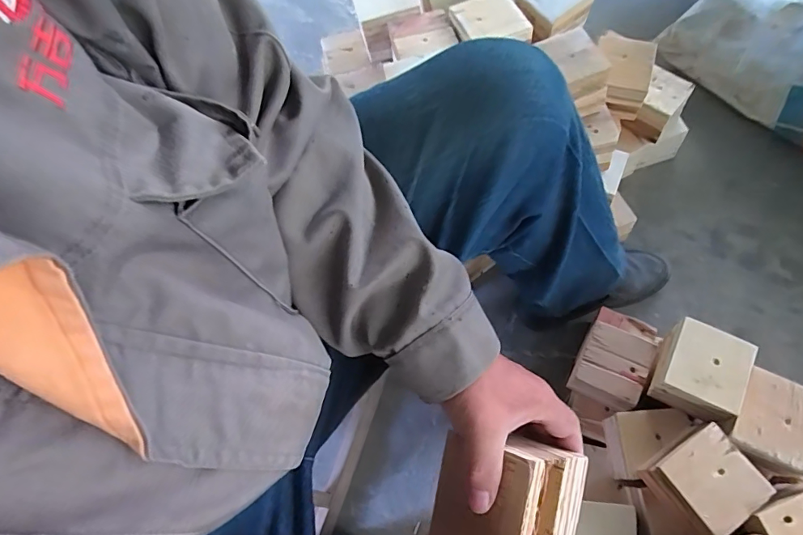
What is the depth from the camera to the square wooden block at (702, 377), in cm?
59.0
